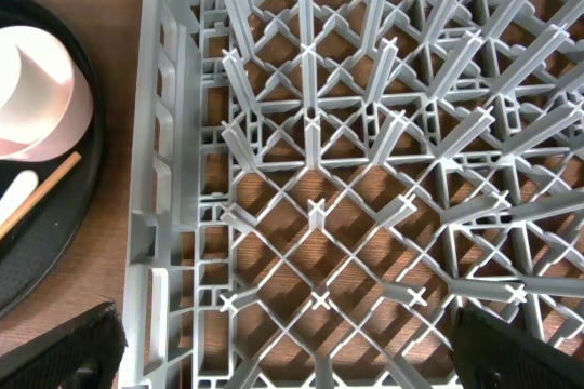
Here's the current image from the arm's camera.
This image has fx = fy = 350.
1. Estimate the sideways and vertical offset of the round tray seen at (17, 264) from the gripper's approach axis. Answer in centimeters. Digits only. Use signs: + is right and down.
[-24.0, 11.3]
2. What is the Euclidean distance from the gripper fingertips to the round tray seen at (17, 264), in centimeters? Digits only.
32.1
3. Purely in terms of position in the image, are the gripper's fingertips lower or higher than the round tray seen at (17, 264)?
lower
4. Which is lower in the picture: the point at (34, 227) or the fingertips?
the fingertips
